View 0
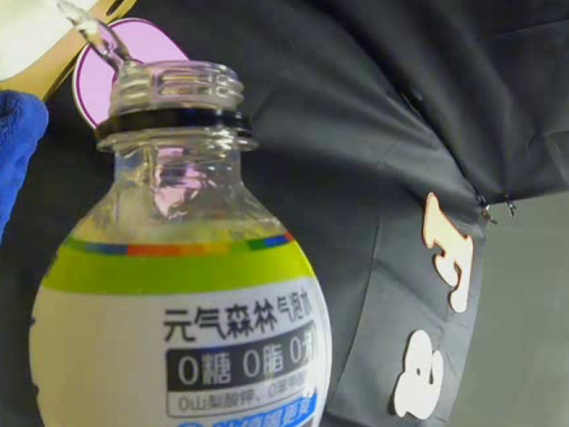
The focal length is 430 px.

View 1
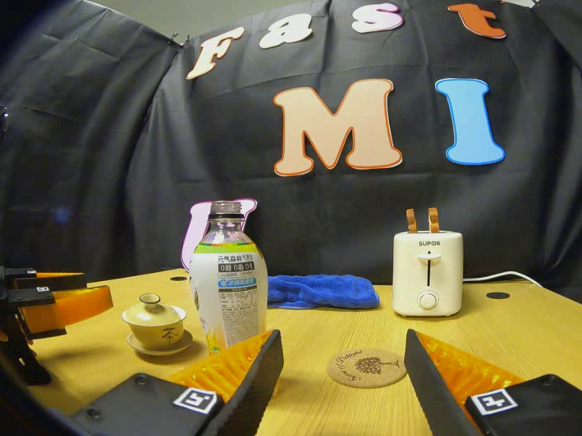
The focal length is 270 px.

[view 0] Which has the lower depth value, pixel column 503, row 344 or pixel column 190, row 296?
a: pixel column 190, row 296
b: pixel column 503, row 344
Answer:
a
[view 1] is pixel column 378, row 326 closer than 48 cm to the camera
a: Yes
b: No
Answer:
a
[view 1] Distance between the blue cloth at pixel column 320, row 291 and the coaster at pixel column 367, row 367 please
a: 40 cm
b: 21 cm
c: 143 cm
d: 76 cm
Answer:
b
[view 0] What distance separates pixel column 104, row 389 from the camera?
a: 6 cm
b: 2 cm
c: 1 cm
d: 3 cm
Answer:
a
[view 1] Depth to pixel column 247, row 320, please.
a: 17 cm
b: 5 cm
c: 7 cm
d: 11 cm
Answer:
a
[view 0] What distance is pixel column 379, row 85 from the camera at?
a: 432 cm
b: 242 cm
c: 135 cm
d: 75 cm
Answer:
d
